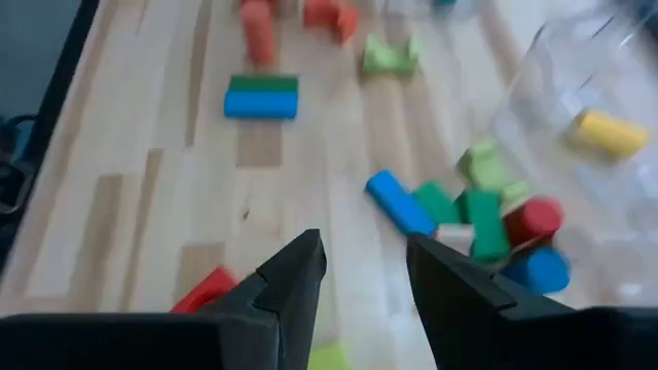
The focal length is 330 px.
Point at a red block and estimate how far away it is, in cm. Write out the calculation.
Position in the image: (533, 222)
Endpoints: (528, 201), (540, 239)
Span in pixels = sqrt((540 - 528)^2 + (239 - 201)^2) = 40 px
Actual span: about 3.1 cm
Depth = focal length * actual span / span in pixels = 330 * 3.1 / 40 = 25.6 cm
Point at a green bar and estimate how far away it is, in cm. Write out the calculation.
Position in the image: (259, 82)
Endpoints: (230, 83), (297, 83)
Span in pixels = 297 - 230 = 67 px
Actual span: about 7.2 cm
Depth = focal length * actual span / span in pixels = 330 * 7.2 / 67 = 35.5 cm
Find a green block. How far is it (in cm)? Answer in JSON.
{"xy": [430, 194], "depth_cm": 31.0}
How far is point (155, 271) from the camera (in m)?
0.28
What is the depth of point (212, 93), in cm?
37.0
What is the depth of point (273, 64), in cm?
39.3
